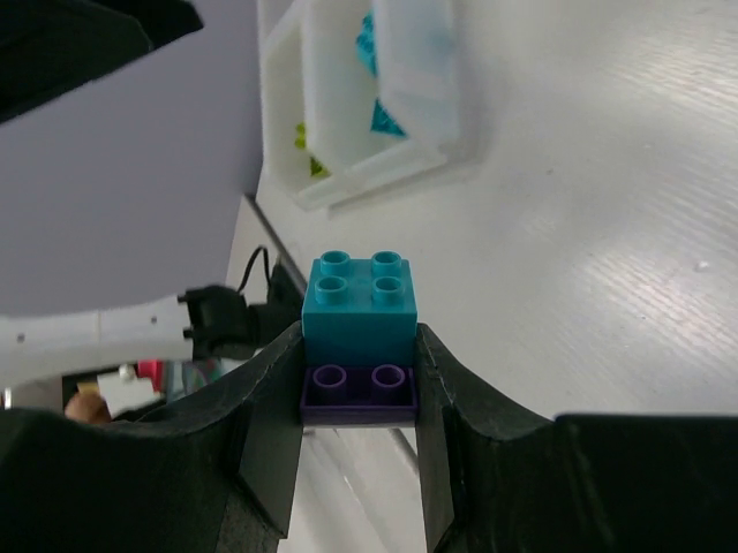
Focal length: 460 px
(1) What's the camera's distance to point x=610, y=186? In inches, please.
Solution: 10.5 inches.
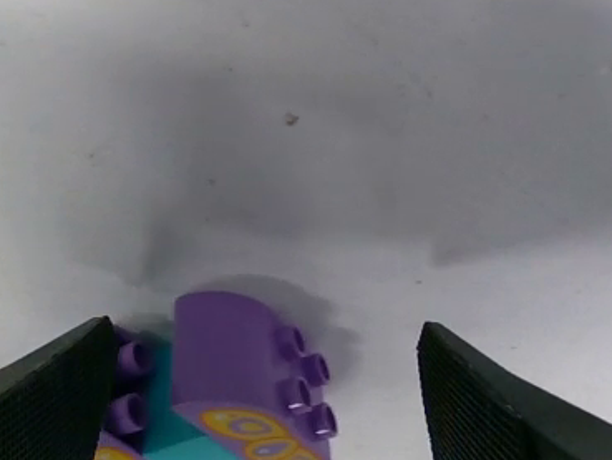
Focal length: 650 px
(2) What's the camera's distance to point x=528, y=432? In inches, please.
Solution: 3.3 inches.
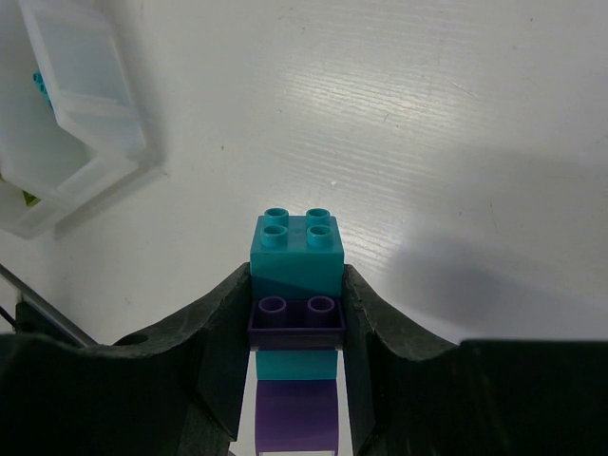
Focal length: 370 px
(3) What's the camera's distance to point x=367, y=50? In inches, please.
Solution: 9.4 inches.
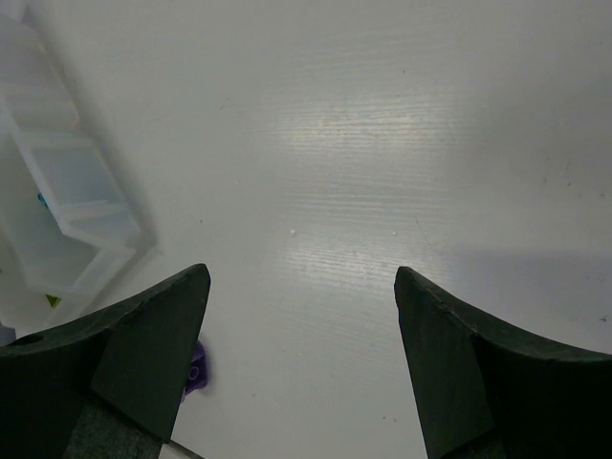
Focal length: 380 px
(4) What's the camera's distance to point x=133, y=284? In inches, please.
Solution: 17.5 inches.
